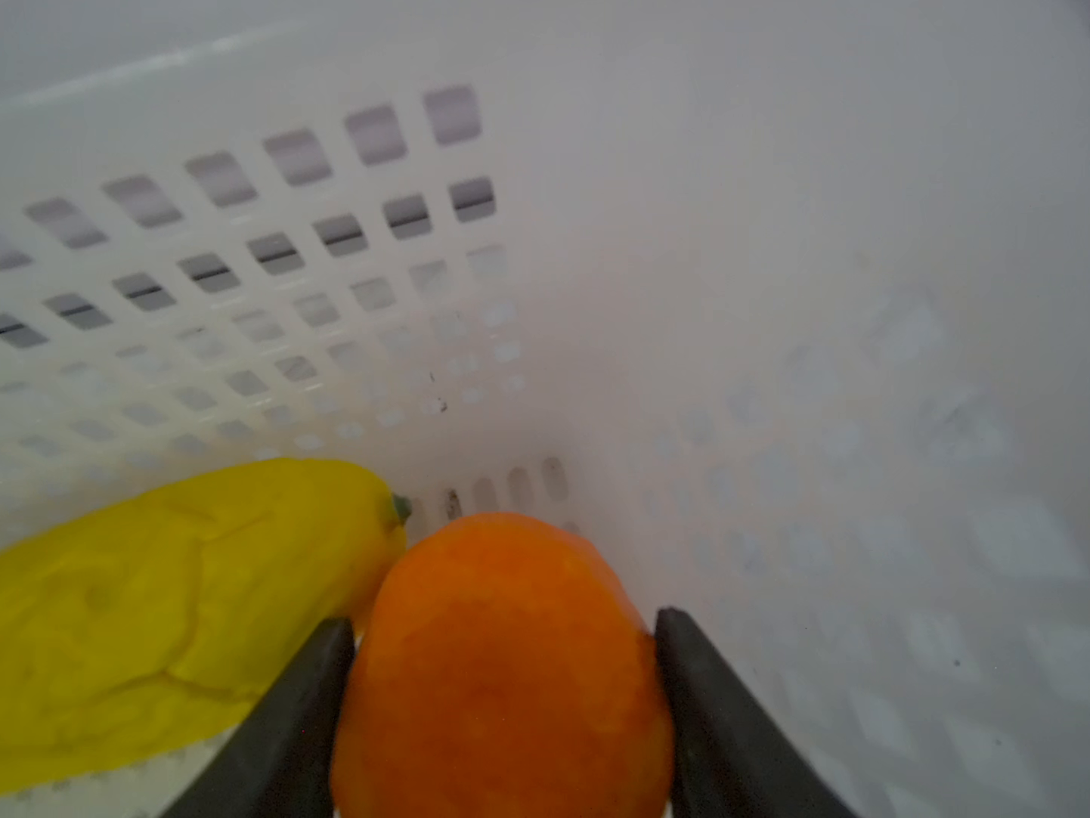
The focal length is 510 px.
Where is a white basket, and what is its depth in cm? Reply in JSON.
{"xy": [772, 286], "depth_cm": 6.8}
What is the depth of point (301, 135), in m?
0.07
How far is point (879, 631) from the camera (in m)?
0.06
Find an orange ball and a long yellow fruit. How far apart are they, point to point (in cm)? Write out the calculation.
Orange ball: pixel (504, 709), depth ≈ 7.1 cm
Long yellow fruit: pixel (106, 642), depth ≈ 8.5 cm
Offset across the image ≈ 6.6 cm
Depth offset = 8.5 - 7.1 = 1.4 cm
Total distance = √(offset across the image² + depth offset²) = √(6.6² + 1.4²) = 6.7 cm
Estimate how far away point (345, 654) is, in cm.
8.9
